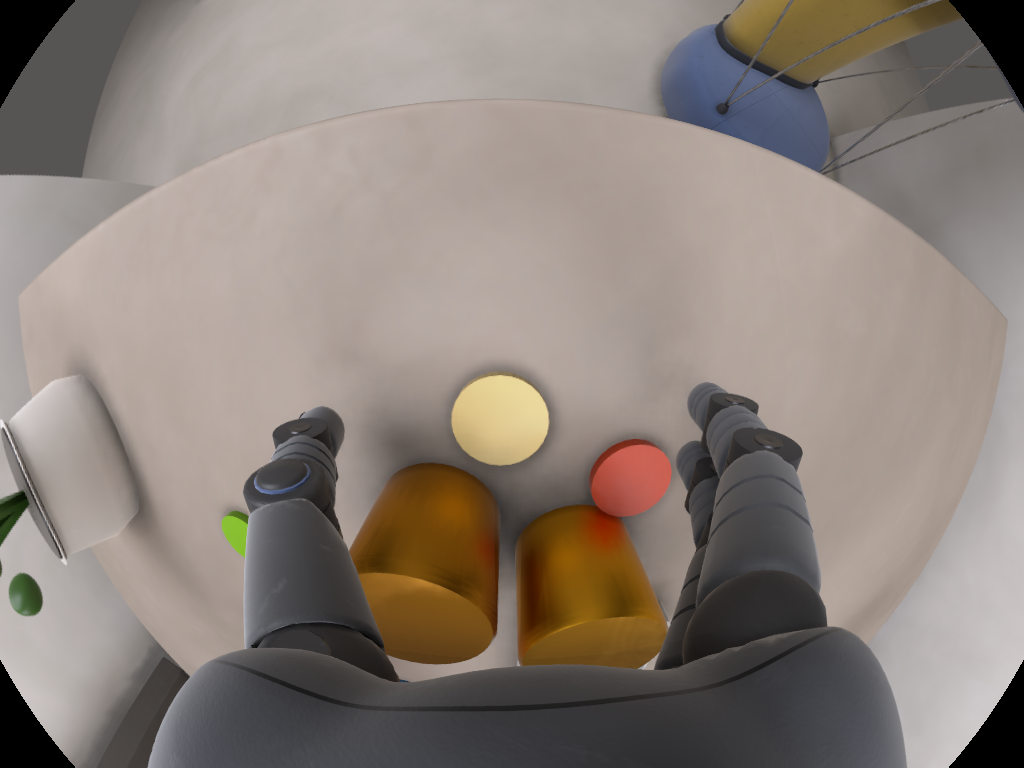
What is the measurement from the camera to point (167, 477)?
21.0 cm

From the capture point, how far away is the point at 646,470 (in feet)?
0.641

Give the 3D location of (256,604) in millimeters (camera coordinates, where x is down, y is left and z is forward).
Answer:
(41, 47, 43)

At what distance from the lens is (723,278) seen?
0.560 feet

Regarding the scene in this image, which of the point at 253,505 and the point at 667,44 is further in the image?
the point at 667,44

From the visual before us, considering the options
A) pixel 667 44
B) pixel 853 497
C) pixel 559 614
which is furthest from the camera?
pixel 667 44

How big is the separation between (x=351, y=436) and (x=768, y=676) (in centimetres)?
21.5

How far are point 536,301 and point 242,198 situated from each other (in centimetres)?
19.6

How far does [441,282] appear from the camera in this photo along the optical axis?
17.2 centimetres

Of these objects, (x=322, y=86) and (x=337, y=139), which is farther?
(x=322, y=86)

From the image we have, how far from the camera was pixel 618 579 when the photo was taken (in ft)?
0.487

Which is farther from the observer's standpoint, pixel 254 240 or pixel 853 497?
pixel 853 497

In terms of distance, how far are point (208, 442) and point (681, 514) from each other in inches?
14.15

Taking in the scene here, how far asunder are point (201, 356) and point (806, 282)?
420mm

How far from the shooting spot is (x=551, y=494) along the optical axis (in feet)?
0.682

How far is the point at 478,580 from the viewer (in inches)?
5.24

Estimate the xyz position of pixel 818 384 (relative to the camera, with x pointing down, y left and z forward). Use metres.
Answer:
(0.000, -0.228, 0.190)

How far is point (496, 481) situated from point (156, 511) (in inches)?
15.47

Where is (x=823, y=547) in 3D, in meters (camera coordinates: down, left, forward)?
(0.178, -0.340, 0.245)

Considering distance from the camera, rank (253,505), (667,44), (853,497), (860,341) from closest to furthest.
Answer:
(253,505), (860,341), (853,497), (667,44)

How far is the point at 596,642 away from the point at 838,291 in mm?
278

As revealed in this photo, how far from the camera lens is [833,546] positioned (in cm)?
24.7

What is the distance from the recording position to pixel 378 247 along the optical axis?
16.5 cm
